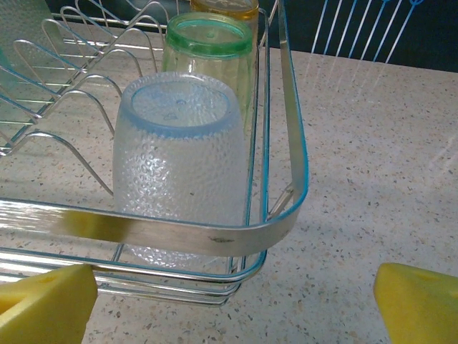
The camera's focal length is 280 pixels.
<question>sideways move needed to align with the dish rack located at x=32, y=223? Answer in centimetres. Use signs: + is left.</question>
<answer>+6.1</answer>
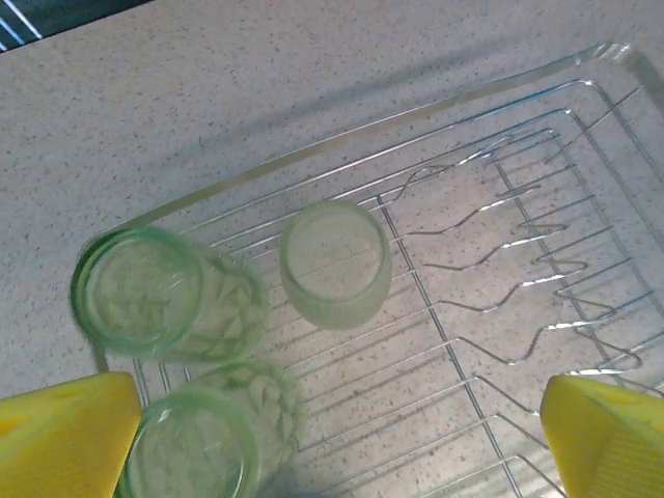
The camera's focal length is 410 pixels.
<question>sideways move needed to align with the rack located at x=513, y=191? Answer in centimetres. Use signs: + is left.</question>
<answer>-15.9</answer>
